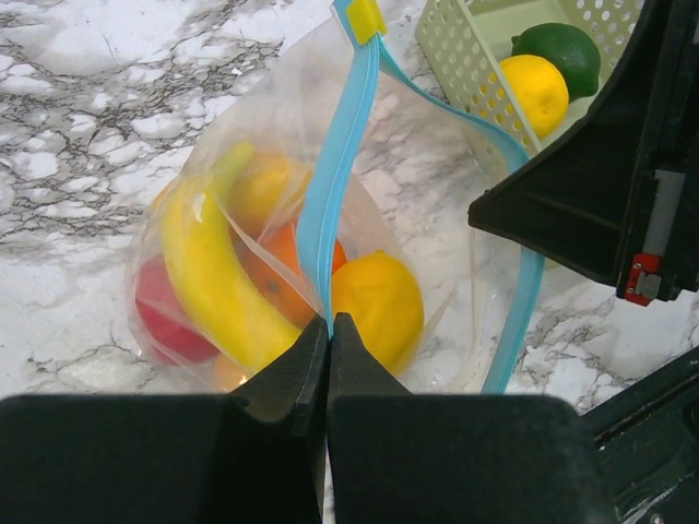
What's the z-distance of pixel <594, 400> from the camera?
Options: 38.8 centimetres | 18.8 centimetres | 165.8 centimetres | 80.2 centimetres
38.8 centimetres
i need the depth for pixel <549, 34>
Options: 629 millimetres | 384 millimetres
384 millimetres
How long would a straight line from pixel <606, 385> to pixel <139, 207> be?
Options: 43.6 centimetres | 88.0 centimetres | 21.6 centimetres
43.6 centimetres
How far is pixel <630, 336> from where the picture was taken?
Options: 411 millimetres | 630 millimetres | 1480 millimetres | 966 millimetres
411 millimetres
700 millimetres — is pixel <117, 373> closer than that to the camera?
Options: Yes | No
Yes
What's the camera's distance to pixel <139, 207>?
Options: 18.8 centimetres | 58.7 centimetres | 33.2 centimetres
33.2 centimetres
